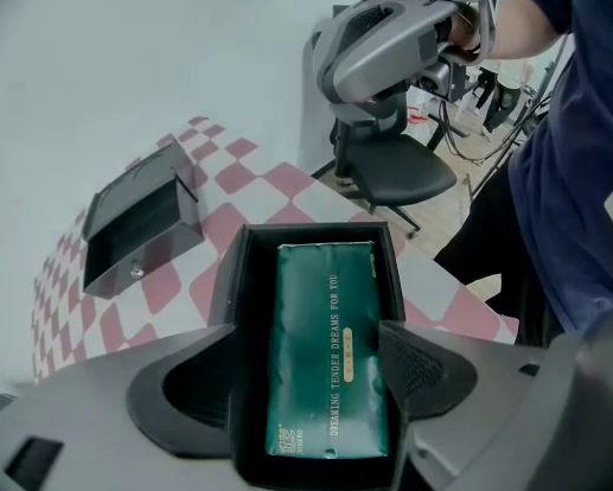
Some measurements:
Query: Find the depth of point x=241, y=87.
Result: 21.6 in
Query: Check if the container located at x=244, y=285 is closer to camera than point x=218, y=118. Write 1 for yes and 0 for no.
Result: 1
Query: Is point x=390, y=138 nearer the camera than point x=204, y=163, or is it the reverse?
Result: point x=204, y=163
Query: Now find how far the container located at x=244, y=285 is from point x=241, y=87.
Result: 32.2 in
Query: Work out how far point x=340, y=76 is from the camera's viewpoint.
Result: 3.0 in
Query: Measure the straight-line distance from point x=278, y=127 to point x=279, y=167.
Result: 26.5 in
